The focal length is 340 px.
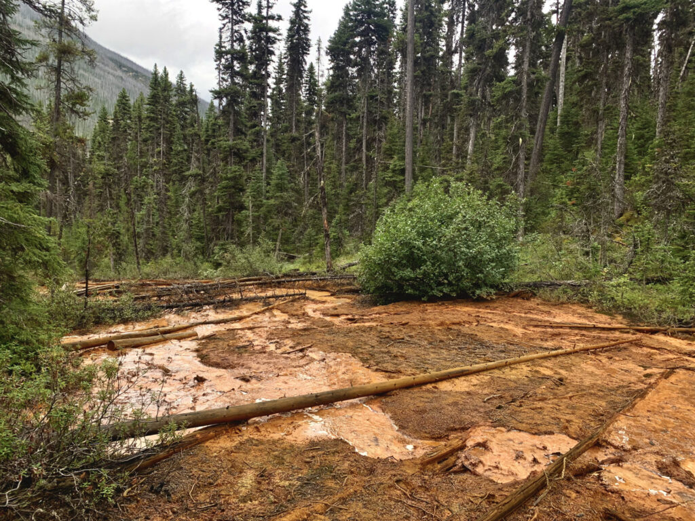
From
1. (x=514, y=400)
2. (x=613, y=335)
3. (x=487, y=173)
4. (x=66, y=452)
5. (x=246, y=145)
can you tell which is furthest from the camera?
(x=246, y=145)

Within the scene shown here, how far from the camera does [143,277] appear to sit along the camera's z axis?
19.0m

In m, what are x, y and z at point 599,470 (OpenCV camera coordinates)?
(1.97, 1.64, 2.68)

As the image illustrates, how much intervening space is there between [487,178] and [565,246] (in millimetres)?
11101

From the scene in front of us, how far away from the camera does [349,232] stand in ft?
95.0

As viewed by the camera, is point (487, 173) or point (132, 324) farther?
point (487, 173)

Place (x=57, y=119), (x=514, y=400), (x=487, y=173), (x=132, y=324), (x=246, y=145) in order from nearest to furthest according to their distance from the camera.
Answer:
(x=514, y=400) → (x=132, y=324) → (x=57, y=119) → (x=487, y=173) → (x=246, y=145)

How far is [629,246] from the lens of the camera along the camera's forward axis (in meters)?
11.1

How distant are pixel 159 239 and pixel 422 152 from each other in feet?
82.1

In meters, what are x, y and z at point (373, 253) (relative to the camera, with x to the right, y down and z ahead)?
(0.82, -0.22, 10.73)

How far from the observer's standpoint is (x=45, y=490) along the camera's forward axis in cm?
211

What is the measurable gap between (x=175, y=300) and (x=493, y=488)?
11.0 metres

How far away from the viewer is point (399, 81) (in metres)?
38.2

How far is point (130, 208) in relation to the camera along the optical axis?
23781 millimetres

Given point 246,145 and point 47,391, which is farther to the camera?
point 246,145

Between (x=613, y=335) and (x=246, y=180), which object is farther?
(x=246, y=180)

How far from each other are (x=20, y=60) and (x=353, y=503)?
853 cm

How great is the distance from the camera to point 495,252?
9922 millimetres

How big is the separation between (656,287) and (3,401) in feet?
41.1

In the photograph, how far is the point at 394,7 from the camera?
36.7 meters

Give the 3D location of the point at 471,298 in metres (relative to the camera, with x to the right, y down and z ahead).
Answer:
(3.71, 1.13, 10.30)

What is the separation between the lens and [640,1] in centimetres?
1772

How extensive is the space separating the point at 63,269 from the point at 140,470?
414 cm
